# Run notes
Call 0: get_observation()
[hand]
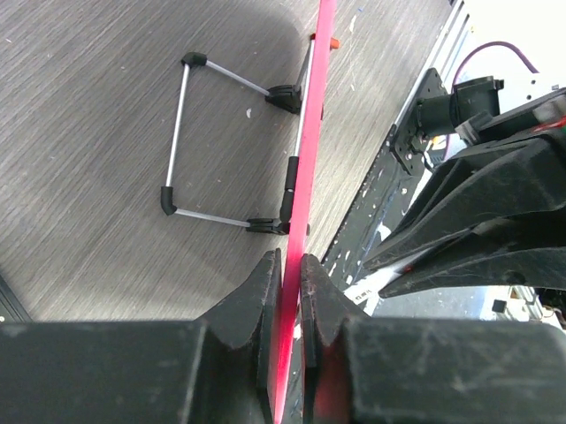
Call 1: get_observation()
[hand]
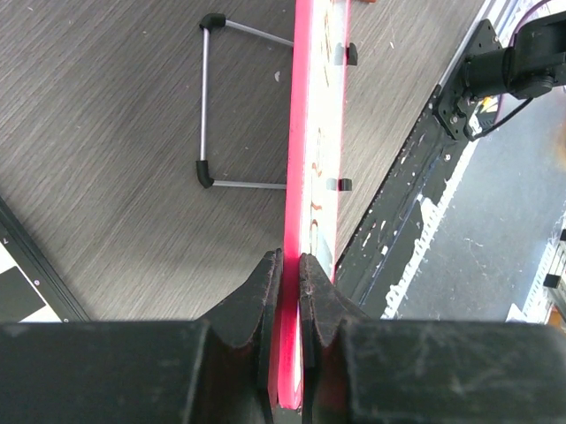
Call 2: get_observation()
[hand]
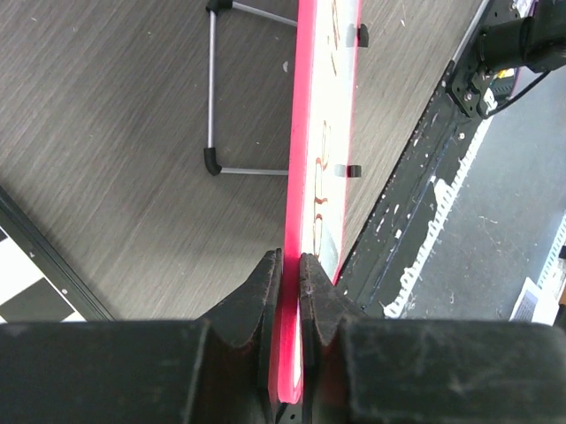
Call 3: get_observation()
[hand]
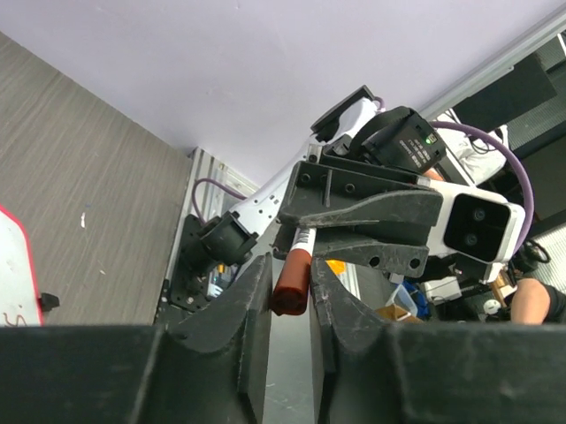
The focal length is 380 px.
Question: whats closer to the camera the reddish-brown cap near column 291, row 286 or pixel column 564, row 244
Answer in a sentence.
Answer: The reddish-brown cap near column 291, row 286 and pixel column 564, row 244 differ in depth, and the closer of them is the reddish-brown cap near column 291, row 286.

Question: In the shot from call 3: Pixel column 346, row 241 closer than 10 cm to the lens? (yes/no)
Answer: No

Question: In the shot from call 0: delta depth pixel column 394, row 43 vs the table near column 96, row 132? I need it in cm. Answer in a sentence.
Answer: How much farther pixel column 394, row 43 is than the table near column 96, row 132 from the camera: 27.7 cm.

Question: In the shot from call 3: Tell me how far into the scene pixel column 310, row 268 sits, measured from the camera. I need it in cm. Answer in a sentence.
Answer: Pixel column 310, row 268 has a depth from the camera of 12.2 cm.

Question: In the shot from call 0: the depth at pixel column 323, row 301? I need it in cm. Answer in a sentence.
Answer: Looking through the camera, pixel column 323, row 301 is about 9.1 cm away.

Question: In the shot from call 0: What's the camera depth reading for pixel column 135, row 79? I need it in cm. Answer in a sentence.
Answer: Measured from the camera, pixel column 135, row 79 is 33.5 cm away.

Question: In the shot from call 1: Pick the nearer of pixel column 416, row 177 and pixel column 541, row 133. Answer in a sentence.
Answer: Between pixel column 416, row 177 and pixel column 541, row 133, the one that comes first in depth is pixel column 416, row 177.

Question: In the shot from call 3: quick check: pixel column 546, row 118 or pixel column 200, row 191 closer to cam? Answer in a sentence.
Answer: Looking at pixel column 546, row 118 and pixel column 200, row 191, the camera sits closer to pixel column 200, row 191.

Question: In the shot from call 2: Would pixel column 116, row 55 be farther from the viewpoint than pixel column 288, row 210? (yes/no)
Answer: Yes

